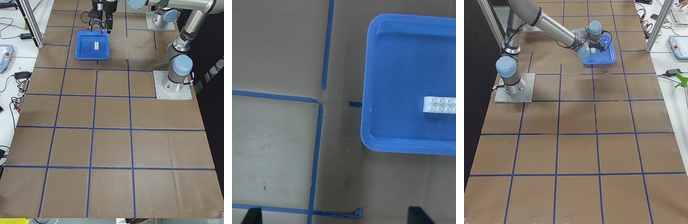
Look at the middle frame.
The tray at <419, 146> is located 37 centimetres from the end effector's fingertips.
